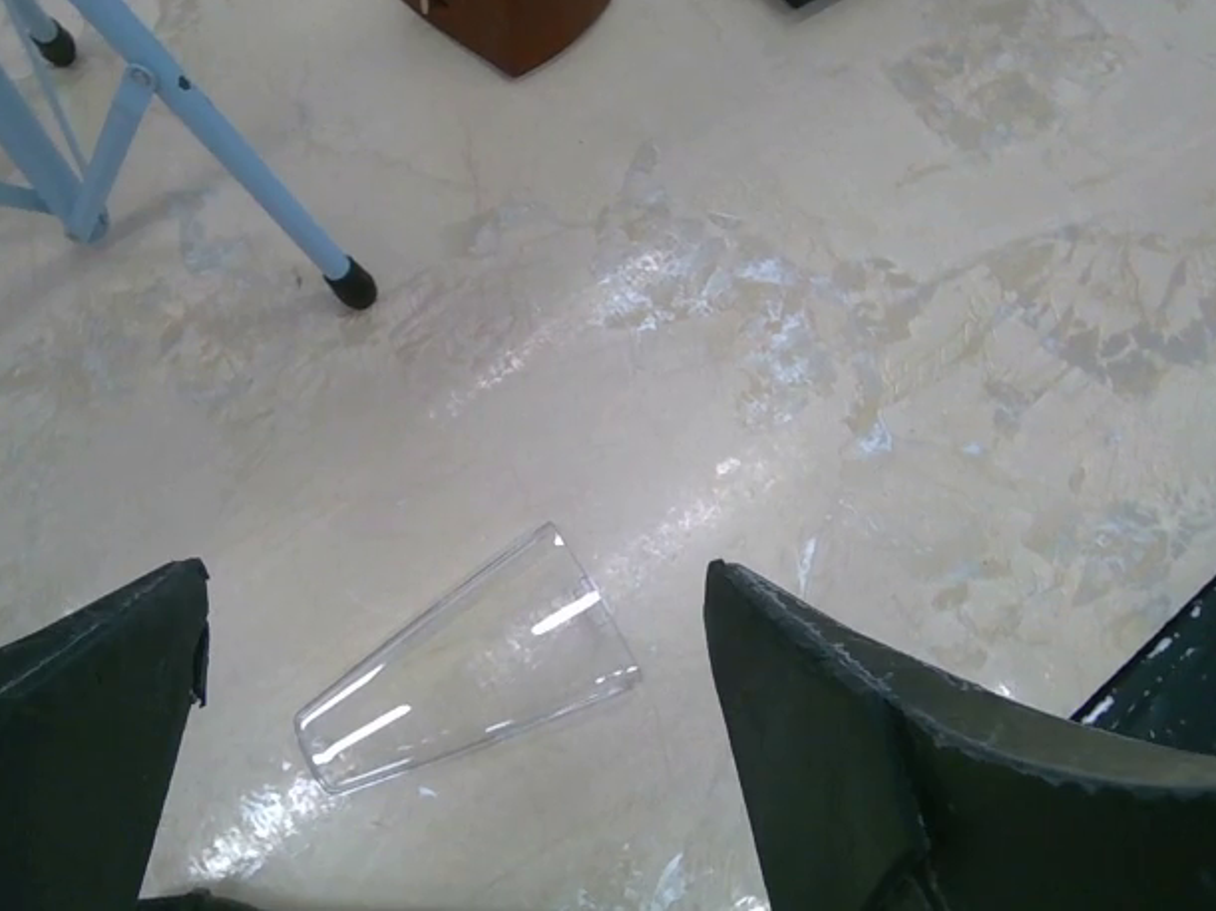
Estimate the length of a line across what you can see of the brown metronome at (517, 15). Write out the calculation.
Physical size ~ 10.0 cm
Edge pixels: (422, 15), (598, 15)
Apparent size = 598 - 422 = 176 px
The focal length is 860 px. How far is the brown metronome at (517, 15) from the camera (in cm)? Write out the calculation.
Depth = focal length * physical size / apparent size = 860 * 10.0 / 176 = 48.9 cm
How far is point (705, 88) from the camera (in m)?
0.481
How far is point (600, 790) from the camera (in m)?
0.351
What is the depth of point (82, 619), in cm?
11.2
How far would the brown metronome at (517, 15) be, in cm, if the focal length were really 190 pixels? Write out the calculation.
Depth = focal length * physical size / apparent size = 190 * 10.0 / 176 = 10.8 cm
